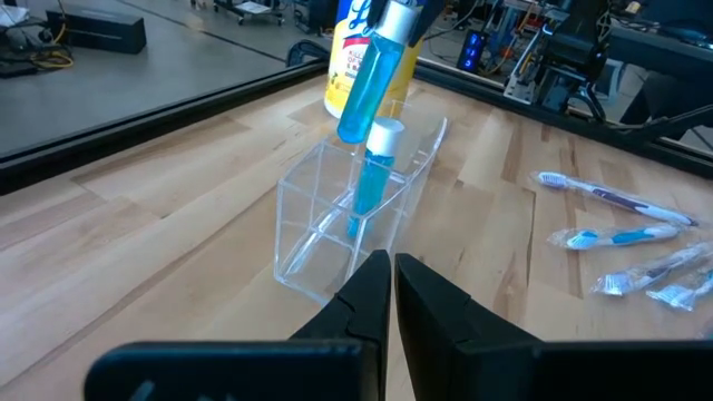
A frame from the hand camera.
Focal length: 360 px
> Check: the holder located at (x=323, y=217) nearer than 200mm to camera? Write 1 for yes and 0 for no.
0
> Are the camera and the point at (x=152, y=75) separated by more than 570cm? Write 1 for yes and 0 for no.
0
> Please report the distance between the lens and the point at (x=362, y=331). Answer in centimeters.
6.1cm
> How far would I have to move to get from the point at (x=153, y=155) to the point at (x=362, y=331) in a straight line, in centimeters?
33.0cm
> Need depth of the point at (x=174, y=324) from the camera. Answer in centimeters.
20.0cm
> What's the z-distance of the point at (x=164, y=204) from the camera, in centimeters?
27.6cm
